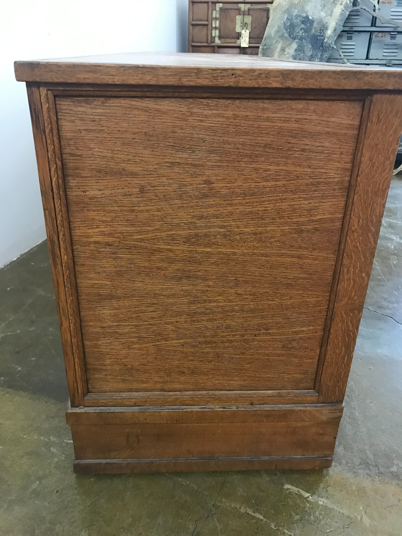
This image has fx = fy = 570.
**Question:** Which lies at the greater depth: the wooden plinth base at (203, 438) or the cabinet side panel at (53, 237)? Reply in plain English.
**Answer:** The wooden plinth base is farther.

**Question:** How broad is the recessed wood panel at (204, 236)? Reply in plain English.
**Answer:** 1.7ft wide.

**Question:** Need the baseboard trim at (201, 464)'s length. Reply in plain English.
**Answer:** Roughly 1.9ft.

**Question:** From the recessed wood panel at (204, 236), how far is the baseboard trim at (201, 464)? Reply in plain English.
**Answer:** It's about 1.8ft.

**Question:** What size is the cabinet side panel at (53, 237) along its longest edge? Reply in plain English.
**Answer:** My estimate is 2.0ft.

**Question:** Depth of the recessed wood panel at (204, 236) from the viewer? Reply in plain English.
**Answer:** Close to 3.7ft.

